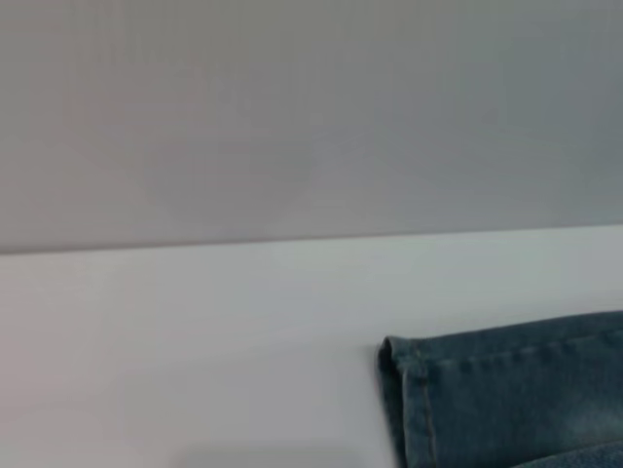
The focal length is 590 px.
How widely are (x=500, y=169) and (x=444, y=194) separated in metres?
0.039

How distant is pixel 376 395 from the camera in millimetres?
335

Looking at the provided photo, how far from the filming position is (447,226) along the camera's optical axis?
0.425 metres

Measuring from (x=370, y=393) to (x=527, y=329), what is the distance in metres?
0.113

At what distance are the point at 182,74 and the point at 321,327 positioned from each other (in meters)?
0.167

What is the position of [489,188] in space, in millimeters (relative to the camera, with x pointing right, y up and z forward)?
(124, 32, 402)

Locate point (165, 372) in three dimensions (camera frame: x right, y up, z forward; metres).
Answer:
(-0.078, -0.077, 0.335)

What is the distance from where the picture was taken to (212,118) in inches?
12.77

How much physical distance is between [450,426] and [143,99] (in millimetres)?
241

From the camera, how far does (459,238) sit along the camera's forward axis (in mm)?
427

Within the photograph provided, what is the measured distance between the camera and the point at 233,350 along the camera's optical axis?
348 mm

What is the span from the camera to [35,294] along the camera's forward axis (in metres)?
0.374

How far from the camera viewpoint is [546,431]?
33.5 cm

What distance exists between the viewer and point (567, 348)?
0.369 m

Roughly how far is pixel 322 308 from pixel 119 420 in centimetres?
13.4

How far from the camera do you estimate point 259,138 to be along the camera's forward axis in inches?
13.36

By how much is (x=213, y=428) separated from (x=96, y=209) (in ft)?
0.496

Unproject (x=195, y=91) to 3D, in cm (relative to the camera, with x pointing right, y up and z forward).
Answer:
(-5.7, 7.6, 31.0)
